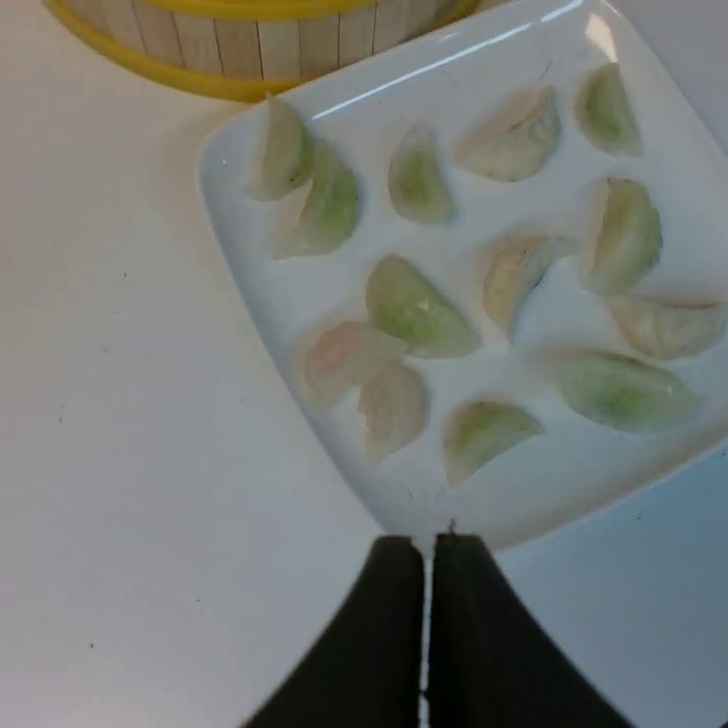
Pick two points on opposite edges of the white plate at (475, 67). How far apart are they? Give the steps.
True size ≈ 23.3 cm
Edge pixels: (392, 51), (636, 490)
Size in the image = √((636 − 392)² + (490 − 51)²) = 502 px
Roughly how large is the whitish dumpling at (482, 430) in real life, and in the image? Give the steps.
True size ≈ 3.8 cm
Edge pixels: (444, 454), (519, 408)
Size in the image = √((519 − 444)² + (454 − 408)²) = 88 px
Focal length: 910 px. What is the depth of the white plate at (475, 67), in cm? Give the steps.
Distance = focal length × true size ÷ size in the image = 910 × 23.3 ÷ 502 = 42.2 cm
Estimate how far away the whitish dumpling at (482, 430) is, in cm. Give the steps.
Distance = focal length × true size ÷ size in the image = 910 × 3.8 ÷ 88 = 39.3 cm
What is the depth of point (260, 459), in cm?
38.6
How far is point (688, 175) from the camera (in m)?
0.444
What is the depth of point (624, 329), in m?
0.412
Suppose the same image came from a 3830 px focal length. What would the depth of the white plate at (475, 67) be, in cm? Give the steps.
Distance = focal length × true size ÷ size in the image = 3830 × 23.3 ÷ 502 = 177.8 cm
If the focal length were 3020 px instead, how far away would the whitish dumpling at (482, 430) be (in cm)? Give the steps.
Distance = focal length × true size ÷ size in the image = 3020 × 3.8 ÷ 88 = 130.4 cm
